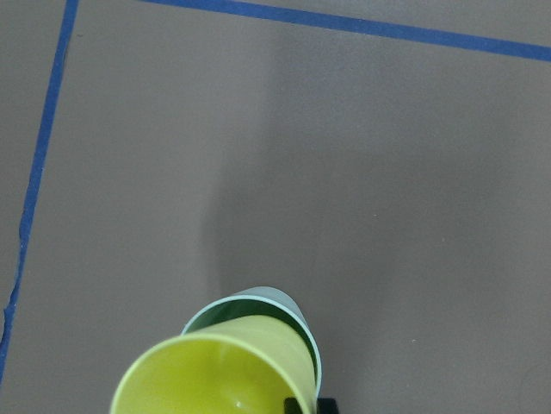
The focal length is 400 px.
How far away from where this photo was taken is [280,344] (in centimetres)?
17.3

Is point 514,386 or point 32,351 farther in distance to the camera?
point 32,351

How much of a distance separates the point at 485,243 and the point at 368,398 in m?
0.137

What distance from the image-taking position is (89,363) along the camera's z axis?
301 millimetres

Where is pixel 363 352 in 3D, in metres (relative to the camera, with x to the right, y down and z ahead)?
(0.063, 0.105, 0.284)

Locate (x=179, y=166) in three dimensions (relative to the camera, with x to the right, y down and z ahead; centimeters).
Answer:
(-7.2, -2.9, 29.8)

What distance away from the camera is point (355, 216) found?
11.28 inches

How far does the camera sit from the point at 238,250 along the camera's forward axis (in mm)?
293

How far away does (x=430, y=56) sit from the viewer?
0.933 ft

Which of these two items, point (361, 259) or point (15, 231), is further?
point (15, 231)

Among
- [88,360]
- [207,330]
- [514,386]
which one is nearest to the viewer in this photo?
[207,330]

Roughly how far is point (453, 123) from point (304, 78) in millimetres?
111

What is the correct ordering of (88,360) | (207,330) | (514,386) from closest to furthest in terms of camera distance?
(207,330)
(514,386)
(88,360)

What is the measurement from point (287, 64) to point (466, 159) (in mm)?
146

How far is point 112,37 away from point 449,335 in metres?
0.332

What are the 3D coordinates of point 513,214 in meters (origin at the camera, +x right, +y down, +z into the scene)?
(0.167, 0.006, 0.278)

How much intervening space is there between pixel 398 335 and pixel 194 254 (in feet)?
0.520

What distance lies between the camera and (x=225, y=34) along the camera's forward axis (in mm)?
297

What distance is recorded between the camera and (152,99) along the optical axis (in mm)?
300

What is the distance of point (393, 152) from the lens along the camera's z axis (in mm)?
285

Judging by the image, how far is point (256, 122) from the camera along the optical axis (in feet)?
0.963

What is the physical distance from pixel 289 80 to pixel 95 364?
258 millimetres

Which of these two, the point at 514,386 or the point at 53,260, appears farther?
the point at 53,260
